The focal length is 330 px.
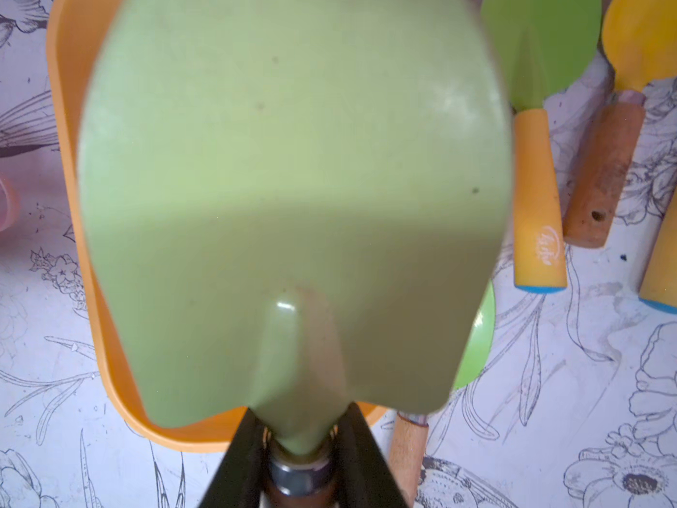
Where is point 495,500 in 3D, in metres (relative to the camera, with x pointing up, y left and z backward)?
(-0.166, -0.111, -0.260)

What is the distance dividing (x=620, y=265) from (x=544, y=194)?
3.42 inches

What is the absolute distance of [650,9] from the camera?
0.686ft

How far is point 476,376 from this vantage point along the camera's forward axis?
0.237 metres

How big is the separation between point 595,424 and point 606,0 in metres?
0.260

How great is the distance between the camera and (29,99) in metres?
0.202

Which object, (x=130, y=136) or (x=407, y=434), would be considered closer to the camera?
(x=130, y=136)

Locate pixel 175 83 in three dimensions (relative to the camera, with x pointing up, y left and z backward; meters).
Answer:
(0.022, 0.022, -0.041)

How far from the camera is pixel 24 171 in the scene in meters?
0.208

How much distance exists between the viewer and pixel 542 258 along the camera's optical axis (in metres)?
0.198

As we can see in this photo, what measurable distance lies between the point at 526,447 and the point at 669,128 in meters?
0.218

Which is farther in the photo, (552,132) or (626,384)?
(626,384)

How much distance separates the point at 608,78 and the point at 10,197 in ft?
1.242

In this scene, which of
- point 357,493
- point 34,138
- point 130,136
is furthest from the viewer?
point 34,138

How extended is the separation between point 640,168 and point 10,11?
43.3 centimetres

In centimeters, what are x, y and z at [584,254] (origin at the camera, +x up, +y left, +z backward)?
(0.0, -16.1, -23.7)

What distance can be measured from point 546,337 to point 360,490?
22.3 cm

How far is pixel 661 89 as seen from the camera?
0.737 ft

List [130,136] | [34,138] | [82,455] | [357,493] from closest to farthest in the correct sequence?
[130,136] → [357,493] → [34,138] → [82,455]

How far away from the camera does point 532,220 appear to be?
201 mm

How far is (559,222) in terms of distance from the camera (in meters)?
0.201

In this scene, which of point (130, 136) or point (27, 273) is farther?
point (27, 273)

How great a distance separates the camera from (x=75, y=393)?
23.3cm
